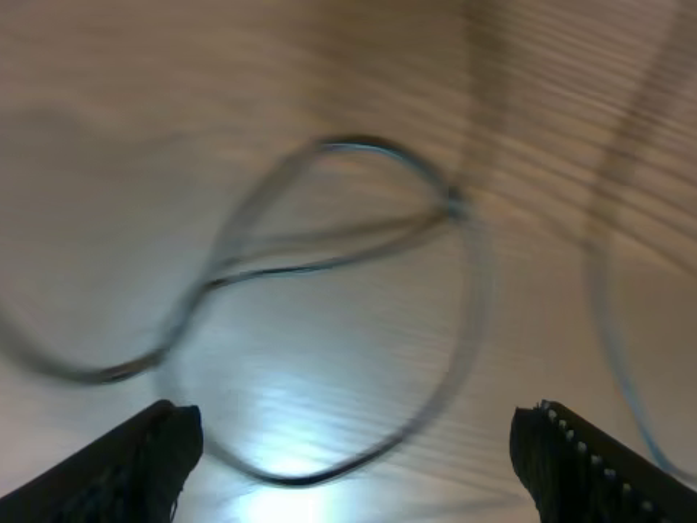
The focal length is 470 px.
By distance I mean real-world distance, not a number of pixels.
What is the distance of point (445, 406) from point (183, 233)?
7.69 inches

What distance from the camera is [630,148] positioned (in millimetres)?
292

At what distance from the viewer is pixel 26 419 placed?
0.917ft

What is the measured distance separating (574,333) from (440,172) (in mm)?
141

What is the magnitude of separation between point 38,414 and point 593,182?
1.200 ft

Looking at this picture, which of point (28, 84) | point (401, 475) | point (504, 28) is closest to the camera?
point (28, 84)

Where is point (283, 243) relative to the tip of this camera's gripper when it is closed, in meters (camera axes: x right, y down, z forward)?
(-0.039, -0.044, 0.183)

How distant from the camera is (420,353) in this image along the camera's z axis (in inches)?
11.77

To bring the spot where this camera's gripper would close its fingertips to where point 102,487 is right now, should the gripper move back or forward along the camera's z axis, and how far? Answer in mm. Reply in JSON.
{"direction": "back", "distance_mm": 26}

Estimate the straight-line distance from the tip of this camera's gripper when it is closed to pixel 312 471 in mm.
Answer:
234

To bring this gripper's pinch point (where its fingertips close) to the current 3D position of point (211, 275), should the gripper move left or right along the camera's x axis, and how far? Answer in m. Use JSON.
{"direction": "left", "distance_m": 0.081}

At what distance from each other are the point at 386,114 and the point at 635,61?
0.16m

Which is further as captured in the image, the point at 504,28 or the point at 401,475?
the point at 401,475

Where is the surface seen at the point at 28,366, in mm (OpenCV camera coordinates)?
(-185, 61, 275)

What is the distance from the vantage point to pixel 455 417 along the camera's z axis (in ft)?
1.01

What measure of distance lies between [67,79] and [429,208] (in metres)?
0.21

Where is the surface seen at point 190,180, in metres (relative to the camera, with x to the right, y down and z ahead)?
(-0.089, -0.045, 0.267)

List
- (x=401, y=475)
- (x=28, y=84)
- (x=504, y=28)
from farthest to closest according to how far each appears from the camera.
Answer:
(x=401, y=475) > (x=504, y=28) > (x=28, y=84)

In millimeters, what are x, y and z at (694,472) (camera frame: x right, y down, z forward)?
(254, 155, 336)

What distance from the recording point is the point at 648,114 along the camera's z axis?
0.950ft

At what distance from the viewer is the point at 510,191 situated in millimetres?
288

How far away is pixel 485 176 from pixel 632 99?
0.10m

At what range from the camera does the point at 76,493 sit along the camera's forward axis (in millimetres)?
63

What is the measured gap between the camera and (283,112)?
267mm

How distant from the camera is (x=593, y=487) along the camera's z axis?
0.07 m

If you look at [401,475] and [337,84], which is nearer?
[337,84]

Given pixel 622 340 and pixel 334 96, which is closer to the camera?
pixel 334 96
